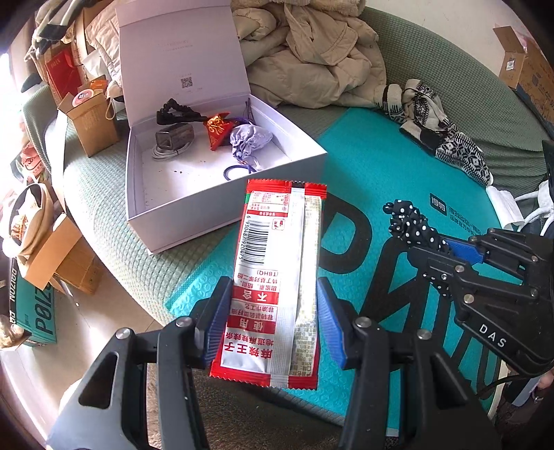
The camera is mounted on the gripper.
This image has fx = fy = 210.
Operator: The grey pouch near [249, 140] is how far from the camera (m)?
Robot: Approximately 0.339 m
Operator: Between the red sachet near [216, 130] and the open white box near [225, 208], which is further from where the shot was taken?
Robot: The red sachet
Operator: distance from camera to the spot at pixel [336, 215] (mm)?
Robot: Approximately 304 mm
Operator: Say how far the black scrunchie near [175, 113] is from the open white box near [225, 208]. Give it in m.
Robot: Approximately 0.260 m
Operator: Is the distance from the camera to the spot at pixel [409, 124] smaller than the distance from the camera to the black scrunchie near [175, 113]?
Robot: No
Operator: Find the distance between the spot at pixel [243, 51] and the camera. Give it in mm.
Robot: Approximately 376 mm
